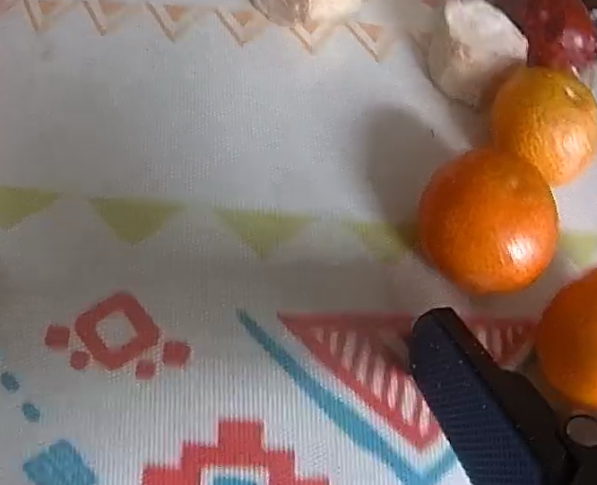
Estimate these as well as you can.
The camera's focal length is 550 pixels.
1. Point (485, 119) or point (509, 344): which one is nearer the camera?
Point (509, 344)
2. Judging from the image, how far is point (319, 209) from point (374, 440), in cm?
5.7 centimetres
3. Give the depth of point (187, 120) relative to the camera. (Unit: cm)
14.0 centimetres
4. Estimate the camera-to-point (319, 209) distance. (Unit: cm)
13.6 centimetres
